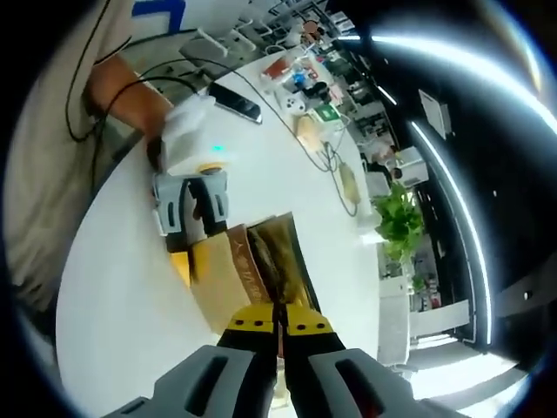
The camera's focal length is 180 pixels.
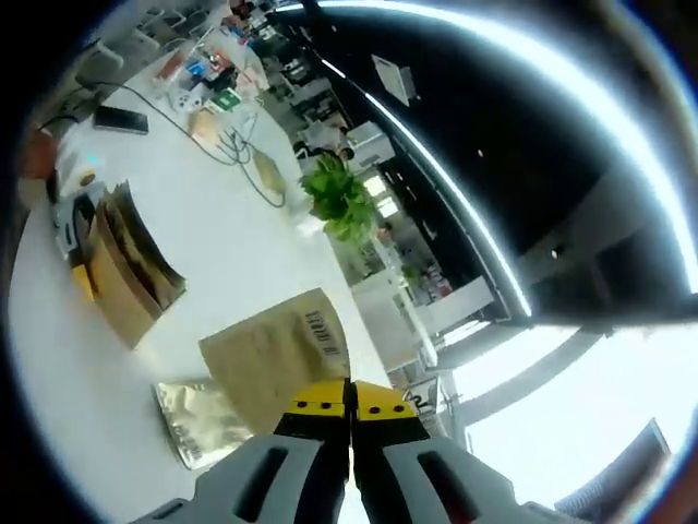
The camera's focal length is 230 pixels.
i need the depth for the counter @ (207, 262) 382 mm
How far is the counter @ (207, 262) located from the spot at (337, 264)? 805 mm
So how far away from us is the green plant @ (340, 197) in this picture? 785 mm
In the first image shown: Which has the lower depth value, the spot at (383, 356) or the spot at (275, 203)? the spot at (275, 203)
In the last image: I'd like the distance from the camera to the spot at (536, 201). 2027 mm
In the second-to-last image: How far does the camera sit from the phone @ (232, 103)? 363 mm
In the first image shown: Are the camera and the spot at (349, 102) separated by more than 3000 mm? yes
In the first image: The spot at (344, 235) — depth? 671 mm
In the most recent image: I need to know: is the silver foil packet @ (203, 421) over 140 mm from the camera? yes
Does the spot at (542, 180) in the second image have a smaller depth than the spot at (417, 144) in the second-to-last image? yes
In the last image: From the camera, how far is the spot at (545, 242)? 2169 mm
